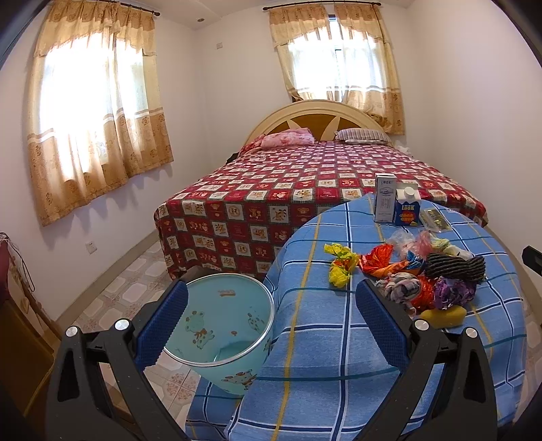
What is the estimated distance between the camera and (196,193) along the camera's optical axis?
3.412 ft

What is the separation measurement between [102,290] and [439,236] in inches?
81.29

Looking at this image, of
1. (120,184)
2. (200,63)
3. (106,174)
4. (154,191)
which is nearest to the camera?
(106,174)

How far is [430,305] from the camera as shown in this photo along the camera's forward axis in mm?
235

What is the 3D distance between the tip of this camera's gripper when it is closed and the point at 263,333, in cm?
19.7

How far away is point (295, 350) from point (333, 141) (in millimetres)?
2604

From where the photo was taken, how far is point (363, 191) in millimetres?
753

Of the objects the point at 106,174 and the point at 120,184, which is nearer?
the point at 106,174

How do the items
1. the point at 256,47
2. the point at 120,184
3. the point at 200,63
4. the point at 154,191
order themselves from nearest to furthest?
the point at 120,184 < the point at 154,191 < the point at 256,47 < the point at 200,63

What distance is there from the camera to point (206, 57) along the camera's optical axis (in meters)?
2.284

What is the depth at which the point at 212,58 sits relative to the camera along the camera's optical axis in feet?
7.499

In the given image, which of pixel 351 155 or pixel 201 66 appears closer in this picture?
pixel 351 155

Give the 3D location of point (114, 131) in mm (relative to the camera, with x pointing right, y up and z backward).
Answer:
(-1282, 750, -1224)

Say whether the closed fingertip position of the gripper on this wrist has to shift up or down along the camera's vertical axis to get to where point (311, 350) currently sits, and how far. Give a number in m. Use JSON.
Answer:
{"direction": "down", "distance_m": 0.137}

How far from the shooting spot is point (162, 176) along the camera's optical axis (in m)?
2.003

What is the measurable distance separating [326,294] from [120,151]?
1.834 metres

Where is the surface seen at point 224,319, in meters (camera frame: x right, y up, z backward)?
(-0.115, -0.235, -0.466)

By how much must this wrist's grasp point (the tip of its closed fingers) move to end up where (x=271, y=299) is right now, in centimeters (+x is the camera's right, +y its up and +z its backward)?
(0.0, -9.5, -21.0)

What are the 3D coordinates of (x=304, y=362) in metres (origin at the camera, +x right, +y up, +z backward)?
(0.044, -0.186, -0.232)

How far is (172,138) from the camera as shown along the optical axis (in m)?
2.090

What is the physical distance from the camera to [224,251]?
1043mm

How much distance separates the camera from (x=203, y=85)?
8.221 ft

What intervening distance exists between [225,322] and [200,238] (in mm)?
657

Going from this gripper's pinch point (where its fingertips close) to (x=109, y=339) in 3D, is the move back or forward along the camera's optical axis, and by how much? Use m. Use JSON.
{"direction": "back", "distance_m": 0.081}

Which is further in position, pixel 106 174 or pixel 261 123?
pixel 261 123

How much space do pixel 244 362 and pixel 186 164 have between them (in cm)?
253.1

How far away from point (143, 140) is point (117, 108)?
18.52 inches
